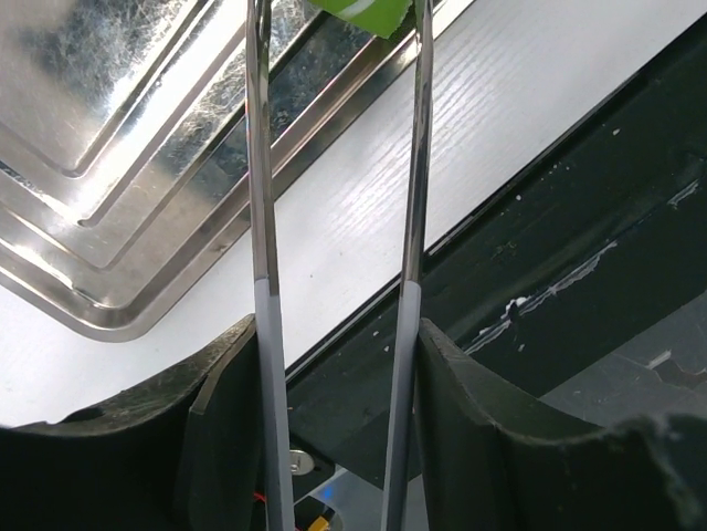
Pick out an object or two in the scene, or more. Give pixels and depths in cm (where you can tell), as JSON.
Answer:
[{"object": "black rail", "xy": [590, 221], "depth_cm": 27.0}, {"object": "green sweet", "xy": [370, 12]}]

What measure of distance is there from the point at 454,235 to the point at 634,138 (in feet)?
0.34

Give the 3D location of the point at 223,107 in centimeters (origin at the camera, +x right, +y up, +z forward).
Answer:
(-6.6, 8.0, 24.4)

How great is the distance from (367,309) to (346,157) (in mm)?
100

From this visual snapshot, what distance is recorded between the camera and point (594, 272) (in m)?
0.28

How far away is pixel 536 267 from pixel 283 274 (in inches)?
6.02

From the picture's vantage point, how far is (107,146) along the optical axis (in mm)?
256

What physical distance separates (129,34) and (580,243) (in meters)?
0.26

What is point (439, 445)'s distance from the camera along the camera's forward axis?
0.307ft

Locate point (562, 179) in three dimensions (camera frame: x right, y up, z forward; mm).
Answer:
(114, 46, 259)

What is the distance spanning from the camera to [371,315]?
31.1 cm

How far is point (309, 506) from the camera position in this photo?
0.41 meters

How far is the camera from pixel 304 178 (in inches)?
10.38

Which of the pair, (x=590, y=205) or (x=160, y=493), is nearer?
(x=160, y=493)

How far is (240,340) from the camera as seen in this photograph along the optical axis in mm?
117

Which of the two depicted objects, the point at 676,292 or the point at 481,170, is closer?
the point at 481,170

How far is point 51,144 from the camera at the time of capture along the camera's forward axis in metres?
0.26

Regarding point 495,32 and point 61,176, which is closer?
point 495,32
